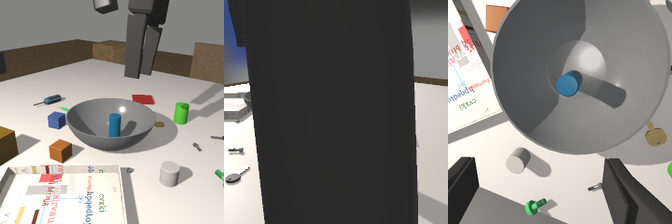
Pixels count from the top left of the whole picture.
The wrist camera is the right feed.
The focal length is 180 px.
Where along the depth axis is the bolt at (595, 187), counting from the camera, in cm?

29 centimetres

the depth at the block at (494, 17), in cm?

22 centimetres

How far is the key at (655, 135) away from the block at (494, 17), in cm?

26 centimetres

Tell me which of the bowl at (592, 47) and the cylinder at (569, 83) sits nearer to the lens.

the cylinder

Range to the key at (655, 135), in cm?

26 centimetres

